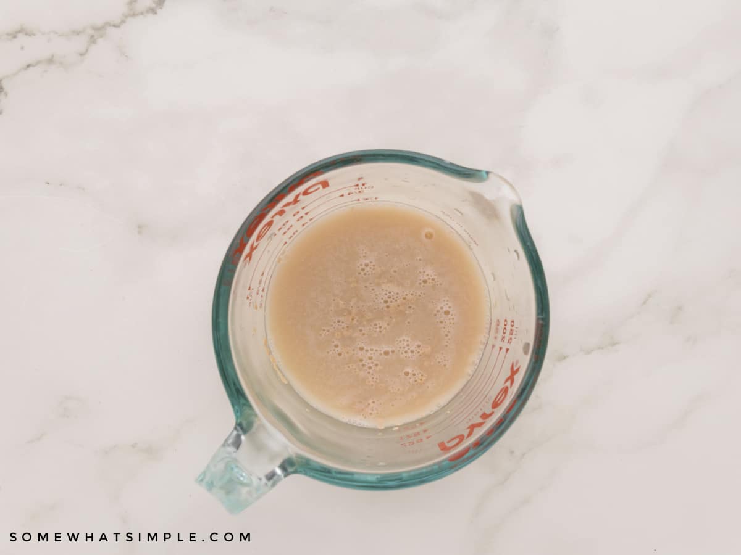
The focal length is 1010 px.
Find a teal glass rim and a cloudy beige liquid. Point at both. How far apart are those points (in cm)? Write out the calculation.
Teal glass rim: at (377, 477), depth ~ 29.4 cm
Cloudy beige liquid: at (377, 314), depth ~ 32.8 cm
Gap in the image plane ~ 4.6 cm
Depth gap = 32.8 - 29.4 = 3.4 cm
Straight-line distance = sqrt(gap in the image plane**2 + depth gap**2) = sqrt(4.6**2 + 3.4**2) = 5.7 cm
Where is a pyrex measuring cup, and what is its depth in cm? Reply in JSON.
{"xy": [319, 434], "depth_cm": 31.9}
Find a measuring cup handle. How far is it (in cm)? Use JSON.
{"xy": [246, 465], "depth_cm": 29.3}
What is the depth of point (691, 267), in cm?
35.5
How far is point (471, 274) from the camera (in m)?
0.332
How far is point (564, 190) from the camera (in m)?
0.351
